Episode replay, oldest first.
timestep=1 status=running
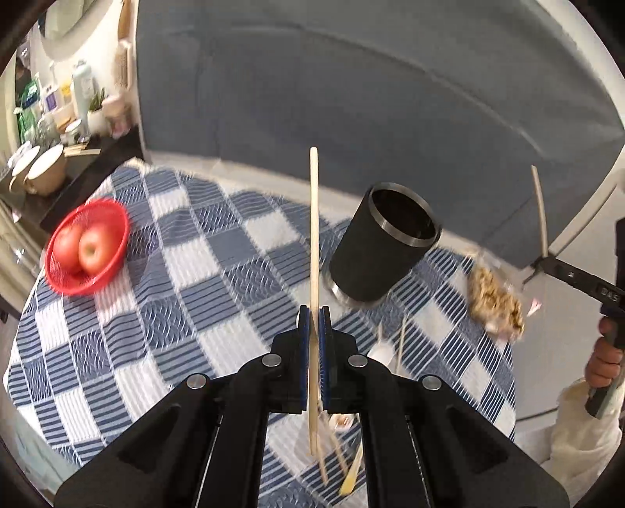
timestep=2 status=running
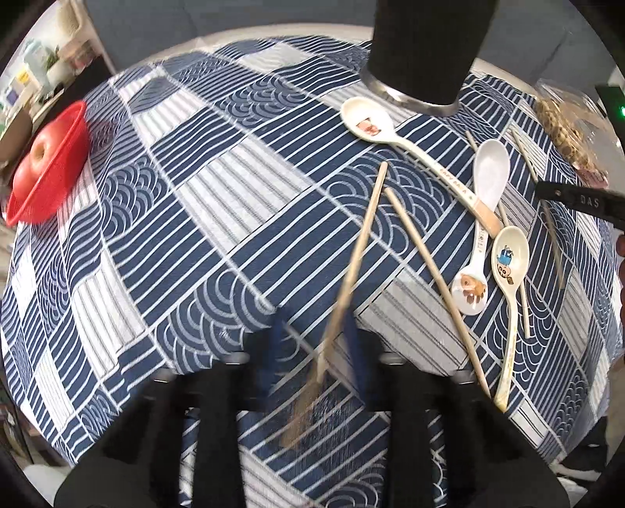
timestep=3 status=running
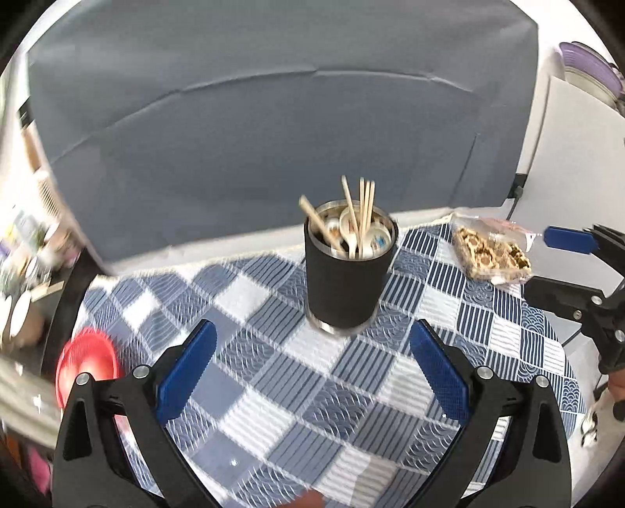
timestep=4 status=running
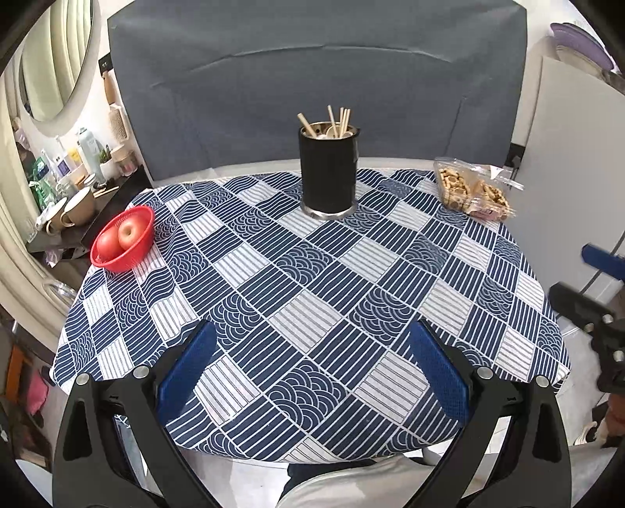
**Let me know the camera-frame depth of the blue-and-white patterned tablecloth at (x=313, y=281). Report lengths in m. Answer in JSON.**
{"result_m": 0.358}

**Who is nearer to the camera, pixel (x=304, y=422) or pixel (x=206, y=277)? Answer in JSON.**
{"result": "pixel (x=304, y=422)"}

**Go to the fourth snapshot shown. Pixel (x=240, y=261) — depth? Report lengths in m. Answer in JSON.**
{"result_m": 0.392}

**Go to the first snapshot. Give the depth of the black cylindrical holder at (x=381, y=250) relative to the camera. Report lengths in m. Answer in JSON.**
{"result_m": 0.268}

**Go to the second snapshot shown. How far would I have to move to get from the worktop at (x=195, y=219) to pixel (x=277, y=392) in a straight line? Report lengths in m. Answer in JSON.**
{"result_m": 0.119}

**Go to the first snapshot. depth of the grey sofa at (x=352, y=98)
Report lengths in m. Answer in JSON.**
{"result_m": 0.341}

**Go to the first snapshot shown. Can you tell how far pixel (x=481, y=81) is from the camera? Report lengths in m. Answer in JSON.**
{"result_m": 0.248}

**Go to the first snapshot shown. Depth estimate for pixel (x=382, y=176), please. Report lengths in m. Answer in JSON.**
{"result_m": 0.454}

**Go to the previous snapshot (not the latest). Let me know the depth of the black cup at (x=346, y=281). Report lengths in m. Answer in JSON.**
{"result_m": 0.254}

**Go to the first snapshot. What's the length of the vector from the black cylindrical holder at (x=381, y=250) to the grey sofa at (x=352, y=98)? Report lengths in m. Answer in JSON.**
{"result_m": 0.269}

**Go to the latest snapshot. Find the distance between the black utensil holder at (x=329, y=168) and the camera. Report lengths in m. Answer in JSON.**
{"result_m": 0.379}

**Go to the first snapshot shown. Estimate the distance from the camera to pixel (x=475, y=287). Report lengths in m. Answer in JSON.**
{"result_m": 0.411}

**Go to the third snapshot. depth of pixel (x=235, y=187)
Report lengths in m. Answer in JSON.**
{"result_m": 0.408}

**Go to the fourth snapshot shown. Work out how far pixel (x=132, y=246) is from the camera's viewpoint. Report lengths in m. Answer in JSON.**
{"result_m": 0.350}

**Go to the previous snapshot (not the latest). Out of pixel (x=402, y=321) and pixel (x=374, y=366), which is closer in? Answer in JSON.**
{"result": "pixel (x=374, y=366)"}

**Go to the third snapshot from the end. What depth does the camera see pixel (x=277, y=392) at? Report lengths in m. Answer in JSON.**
{"result_m": 0.114}

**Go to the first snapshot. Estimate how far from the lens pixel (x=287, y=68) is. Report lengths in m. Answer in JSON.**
{"result_m": 0.314}

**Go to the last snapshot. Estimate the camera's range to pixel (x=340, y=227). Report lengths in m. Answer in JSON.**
{"result_m": 0.437}

